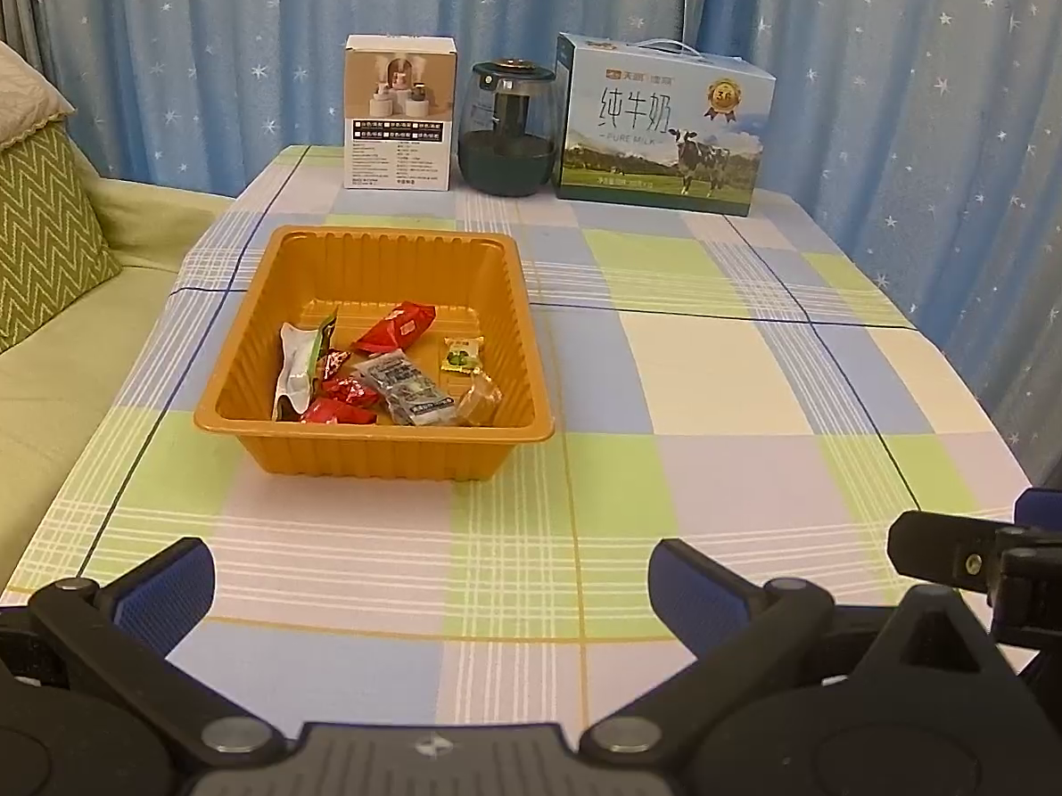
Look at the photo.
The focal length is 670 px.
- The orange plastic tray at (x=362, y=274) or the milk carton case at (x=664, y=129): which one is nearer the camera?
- The orange plastic tray.
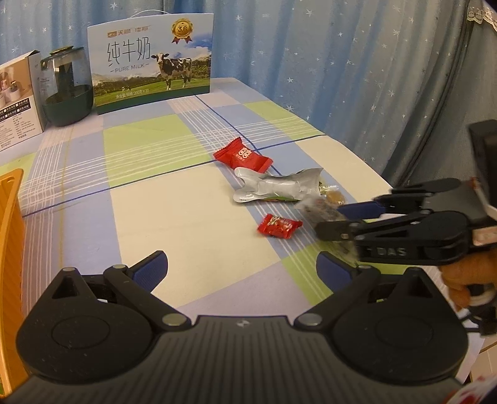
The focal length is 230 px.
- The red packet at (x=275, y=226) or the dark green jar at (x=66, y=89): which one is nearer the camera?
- The red packet.
